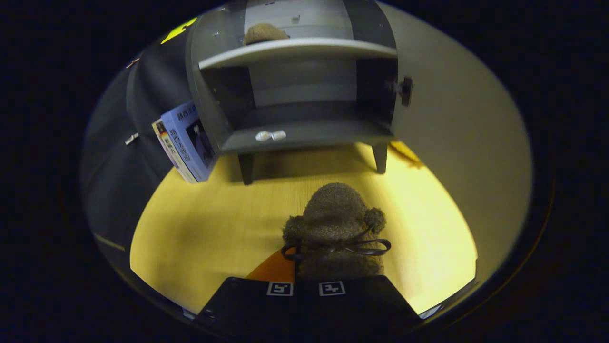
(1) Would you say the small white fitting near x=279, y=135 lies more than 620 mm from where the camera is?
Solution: No.
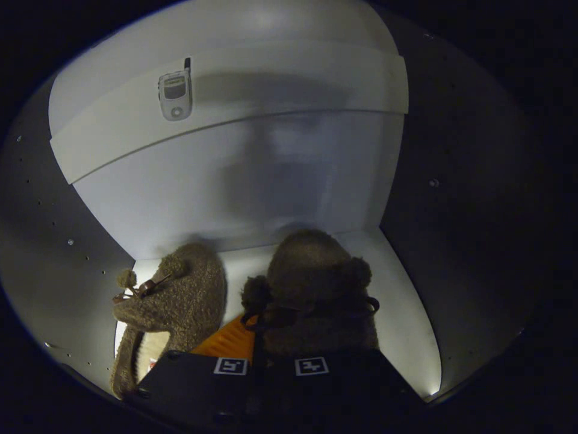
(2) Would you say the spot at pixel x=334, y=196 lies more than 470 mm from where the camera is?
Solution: No.
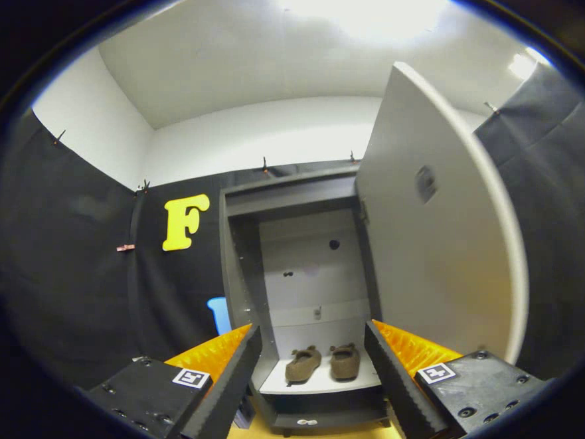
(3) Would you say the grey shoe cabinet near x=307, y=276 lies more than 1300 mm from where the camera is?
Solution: No.
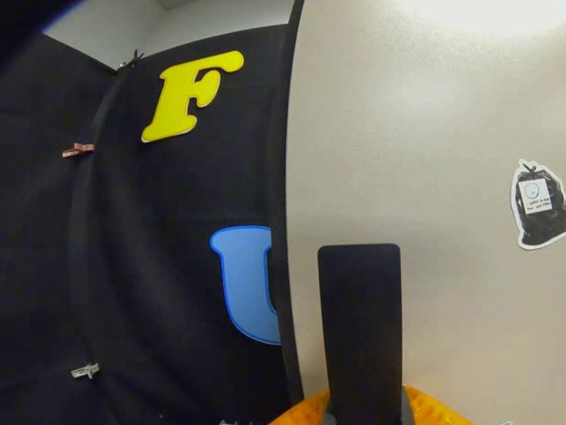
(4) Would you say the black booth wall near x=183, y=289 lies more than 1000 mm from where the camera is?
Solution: No.
